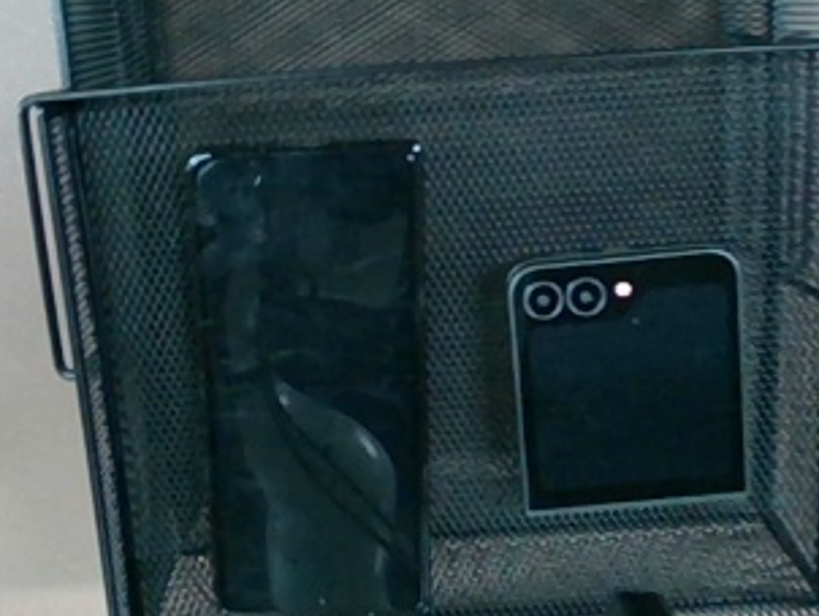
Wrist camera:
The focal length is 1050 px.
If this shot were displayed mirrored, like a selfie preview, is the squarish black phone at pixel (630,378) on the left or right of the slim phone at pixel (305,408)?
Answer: left
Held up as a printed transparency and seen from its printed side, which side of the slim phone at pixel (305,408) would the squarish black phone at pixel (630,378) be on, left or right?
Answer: right
